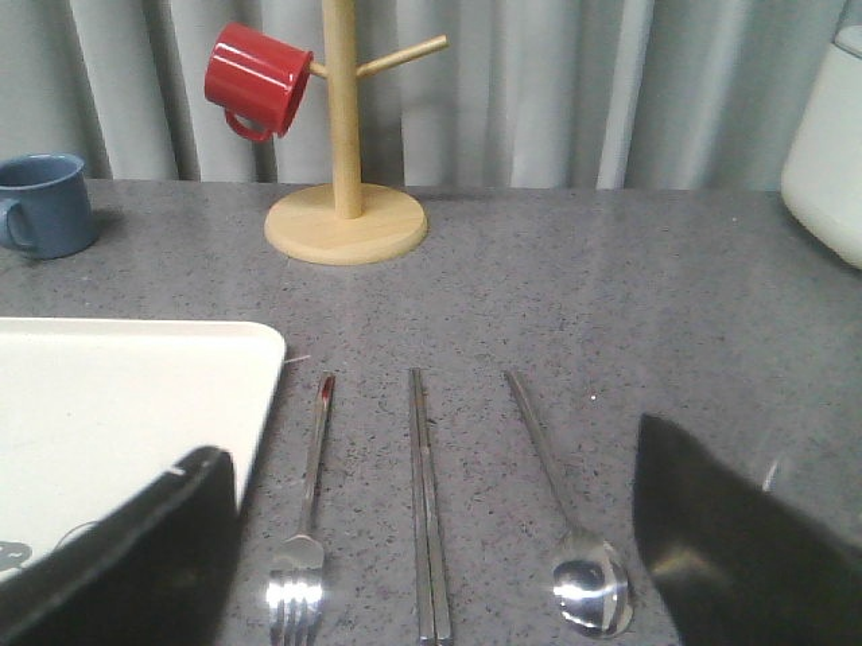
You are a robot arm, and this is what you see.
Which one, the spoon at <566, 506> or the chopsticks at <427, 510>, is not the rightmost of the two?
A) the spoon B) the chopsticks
B) the chopsticks
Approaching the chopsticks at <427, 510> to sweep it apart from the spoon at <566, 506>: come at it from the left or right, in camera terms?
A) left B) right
B) right
